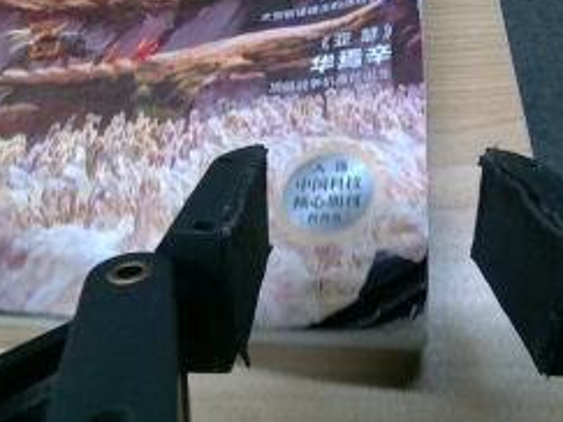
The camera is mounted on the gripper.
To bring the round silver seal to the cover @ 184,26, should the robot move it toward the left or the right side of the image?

Left.

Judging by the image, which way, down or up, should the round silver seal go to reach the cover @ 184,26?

Up.

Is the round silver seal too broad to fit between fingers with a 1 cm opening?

Yep.

